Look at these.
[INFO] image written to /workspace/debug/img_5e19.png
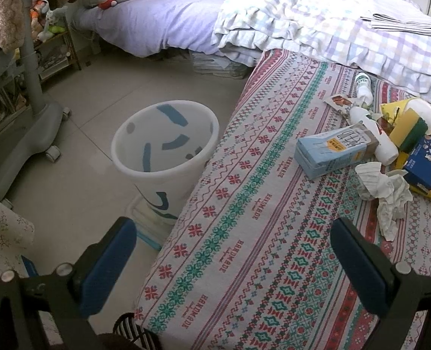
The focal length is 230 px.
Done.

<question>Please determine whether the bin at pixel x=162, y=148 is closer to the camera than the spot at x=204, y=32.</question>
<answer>yes</answer>
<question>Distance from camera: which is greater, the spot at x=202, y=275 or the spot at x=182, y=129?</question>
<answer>The spot at x=182, y=129 is the more distant one.</answer>
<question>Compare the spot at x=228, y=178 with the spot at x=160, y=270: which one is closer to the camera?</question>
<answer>The spot at x=160, y=270 sits closer.</answer>
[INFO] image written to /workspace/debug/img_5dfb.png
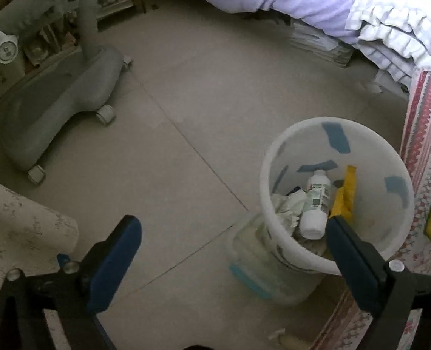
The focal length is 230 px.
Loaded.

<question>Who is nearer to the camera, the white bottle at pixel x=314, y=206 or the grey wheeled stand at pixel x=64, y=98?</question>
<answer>That would be the white bottle.</answer>
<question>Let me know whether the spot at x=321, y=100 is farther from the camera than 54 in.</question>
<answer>no</answer>
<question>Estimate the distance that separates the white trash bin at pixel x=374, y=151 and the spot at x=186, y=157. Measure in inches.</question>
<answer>17.9 in or so.</answer>
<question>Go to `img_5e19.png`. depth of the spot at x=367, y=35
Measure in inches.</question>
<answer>Approximately 14.5 in.</answer>
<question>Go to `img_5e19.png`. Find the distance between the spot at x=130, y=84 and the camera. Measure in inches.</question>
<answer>Estimated at 43.0 in.</answer>
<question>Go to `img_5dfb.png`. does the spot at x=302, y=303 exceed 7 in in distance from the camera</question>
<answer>yes</answer>
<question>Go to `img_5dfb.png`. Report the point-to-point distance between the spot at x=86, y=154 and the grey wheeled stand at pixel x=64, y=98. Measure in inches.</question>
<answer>I get 8.3 in.</answer>
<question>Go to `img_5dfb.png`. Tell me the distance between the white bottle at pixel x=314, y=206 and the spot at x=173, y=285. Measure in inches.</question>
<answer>Just about 13.4 in.</answer>
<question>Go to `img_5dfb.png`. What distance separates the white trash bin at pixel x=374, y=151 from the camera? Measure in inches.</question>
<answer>Somewhere near 9.7 in.</answer>
